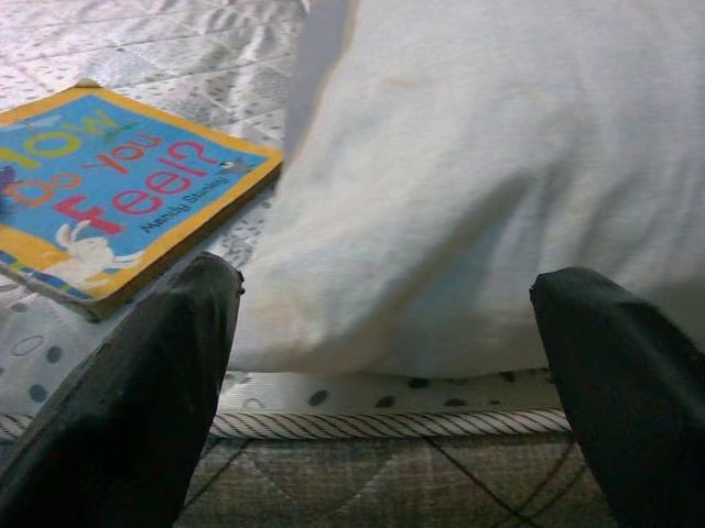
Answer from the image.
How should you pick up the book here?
Grip it firmly by its edge and lift it gently so the cover and pages don't bend.

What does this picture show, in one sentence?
It shows a children's book and a pale pillow on a spotted, quilted mattress, seen between two dark gripper fingers.

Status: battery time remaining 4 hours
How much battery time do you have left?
4 hours.

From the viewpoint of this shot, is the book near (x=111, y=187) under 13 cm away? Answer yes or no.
no

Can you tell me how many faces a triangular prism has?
A triangular prism has five faces: two triangles and three quadrilaterals.

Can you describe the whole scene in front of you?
I'm looking at a light-coloured quilted bed surface with a spotted pattern, and a pale pillow rests on it. To the left of the pillow lies a colourful children's book with a blue and yellow cover. The dark fingers of my gripper reach in from the left and right.

